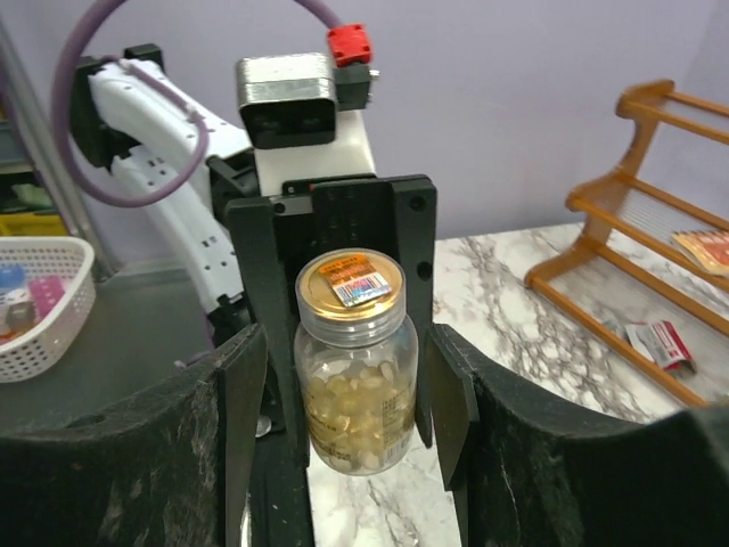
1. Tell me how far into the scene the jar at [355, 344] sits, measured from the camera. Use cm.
approx. 15.3cm
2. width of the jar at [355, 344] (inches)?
approx. 1.8in
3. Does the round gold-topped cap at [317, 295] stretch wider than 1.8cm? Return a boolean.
true
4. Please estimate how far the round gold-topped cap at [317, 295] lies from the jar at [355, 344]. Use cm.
approx. 2.1cm
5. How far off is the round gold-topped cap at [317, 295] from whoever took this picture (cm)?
approx. 15.4cm
